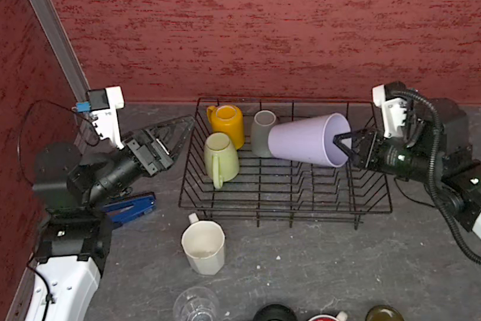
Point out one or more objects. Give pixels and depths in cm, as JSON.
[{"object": "clear glass cup", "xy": [196, 307], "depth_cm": 86.2}, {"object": "cream white mug", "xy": [203, 242], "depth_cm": 90.2}]
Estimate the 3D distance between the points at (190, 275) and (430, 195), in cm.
55.9
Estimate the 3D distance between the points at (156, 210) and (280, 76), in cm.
48.9
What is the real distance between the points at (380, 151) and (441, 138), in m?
0.112
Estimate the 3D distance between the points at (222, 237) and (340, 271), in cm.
27.1
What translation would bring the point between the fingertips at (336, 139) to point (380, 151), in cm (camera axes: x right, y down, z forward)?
5.7, 2.1, -8.8
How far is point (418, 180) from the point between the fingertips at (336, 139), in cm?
17.0
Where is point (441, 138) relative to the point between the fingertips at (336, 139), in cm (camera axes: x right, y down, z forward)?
11.4, 0.2, -18.3
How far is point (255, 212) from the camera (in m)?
1.018
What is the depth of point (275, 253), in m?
0.947
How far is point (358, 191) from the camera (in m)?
1.027
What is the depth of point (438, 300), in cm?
88.8
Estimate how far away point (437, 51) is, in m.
1.127
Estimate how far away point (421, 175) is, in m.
0.617
